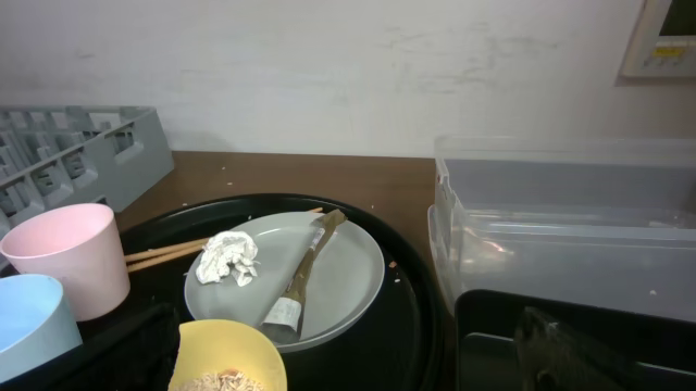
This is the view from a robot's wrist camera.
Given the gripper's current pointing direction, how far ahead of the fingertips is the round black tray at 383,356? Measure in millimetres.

125 mm.

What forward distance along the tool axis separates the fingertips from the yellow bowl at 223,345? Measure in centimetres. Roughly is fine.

11 cm.

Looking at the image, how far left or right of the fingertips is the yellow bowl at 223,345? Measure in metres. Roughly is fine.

Left 0.09 m.

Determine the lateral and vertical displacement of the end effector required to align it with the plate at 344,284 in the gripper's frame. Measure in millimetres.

Left 2 mm and down 150 mm.

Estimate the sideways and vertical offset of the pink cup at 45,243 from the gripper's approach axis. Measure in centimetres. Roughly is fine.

Left 26 cm and down 9 cm.

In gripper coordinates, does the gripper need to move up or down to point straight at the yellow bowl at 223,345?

Down.

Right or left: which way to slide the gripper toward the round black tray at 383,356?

Right.

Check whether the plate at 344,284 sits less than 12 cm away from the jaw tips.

No.

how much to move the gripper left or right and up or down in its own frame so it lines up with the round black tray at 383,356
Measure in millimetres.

Right 29 mm and down 158 mm.

